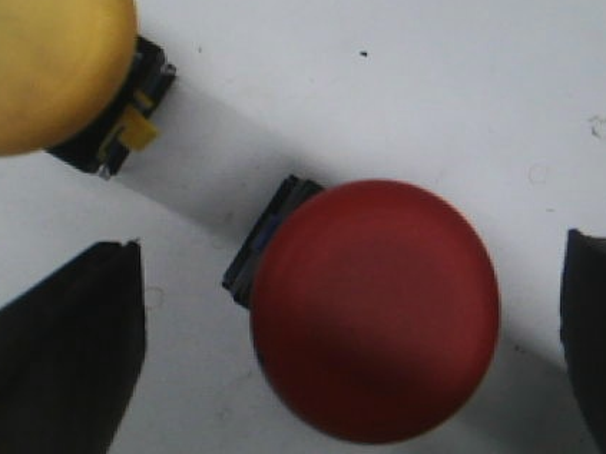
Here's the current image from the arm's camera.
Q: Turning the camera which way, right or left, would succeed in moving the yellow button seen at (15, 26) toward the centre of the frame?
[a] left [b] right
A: a
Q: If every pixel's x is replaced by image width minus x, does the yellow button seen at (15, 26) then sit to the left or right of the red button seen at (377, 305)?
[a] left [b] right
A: b
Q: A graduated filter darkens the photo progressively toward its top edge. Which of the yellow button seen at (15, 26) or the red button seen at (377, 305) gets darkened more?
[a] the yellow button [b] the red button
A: a
